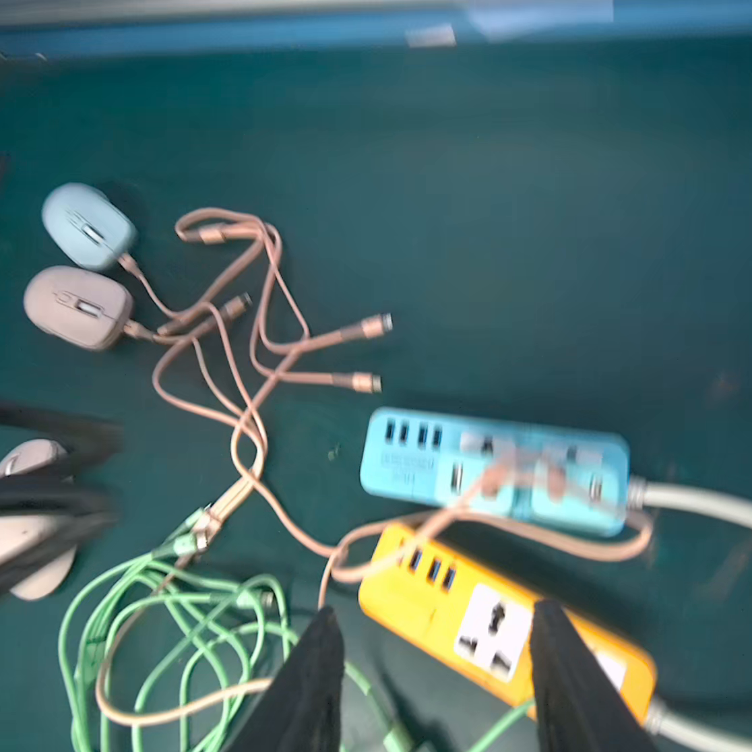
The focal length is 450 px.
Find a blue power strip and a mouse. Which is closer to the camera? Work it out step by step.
Blue power strip: at (428, 453), depth ≈ 29.3 cm
Mouse: at (86, 223), depth ≈ 42.4 cm
Depths: 29.3 < 42.4
Closer to the camera: blue power strip
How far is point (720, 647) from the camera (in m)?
0.254
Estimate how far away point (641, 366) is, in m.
0.310
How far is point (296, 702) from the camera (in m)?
0.068
